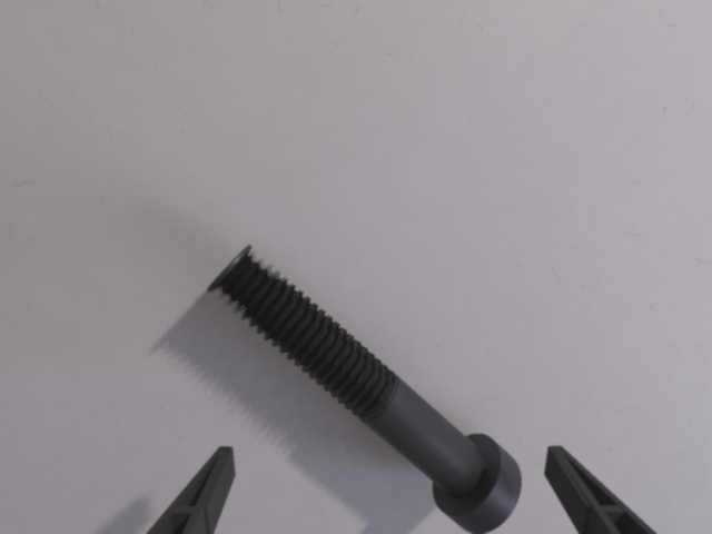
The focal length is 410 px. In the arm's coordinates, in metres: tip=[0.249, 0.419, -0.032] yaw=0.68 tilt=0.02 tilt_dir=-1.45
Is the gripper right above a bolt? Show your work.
Bolt: at (377, 397)
Going straight down, the gripper lands at: (387, 438)
Gap right in the picture: about -0.004 m
Gap up in the picture: about 0.016 m
Picture right, in the arm's axes = (cos(yaw), sin(yaw)) = (cos(0.68), sin(0.68)) = (0.778, 0.629)
Picture up, in the arm's axes = (-sin(yaw), cos(yaw)) = (-0.629, 0.778)
Move = gap right * picture right + gap up * picture up = -0.004 * (0.778, 0.629) + 0.016 * (-0.629, 0.778) = (-0.013, 0.010) m
Target = tip + move = (0.249, 0.419) + (-0.013, 0.010) = (0.236, 0.429) m
Length of the move = sqrt((-0.013)^2 + 0.010^2) = 0.016 m
Lined up (within 0.02 m)? 0.016 < 0.02, so yes
